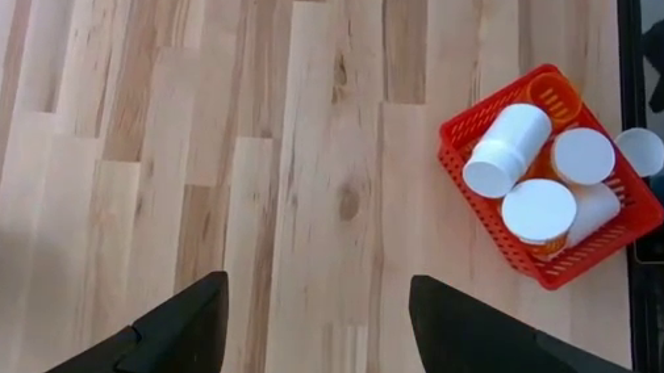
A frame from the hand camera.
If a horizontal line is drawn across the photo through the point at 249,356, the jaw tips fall above it.
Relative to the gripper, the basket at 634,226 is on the right.
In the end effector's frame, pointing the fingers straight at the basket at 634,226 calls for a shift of 26.1 cm to the right and 5.9 cm down.
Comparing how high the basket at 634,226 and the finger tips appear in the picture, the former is higher.
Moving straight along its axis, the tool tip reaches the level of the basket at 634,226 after 21.4 cm.
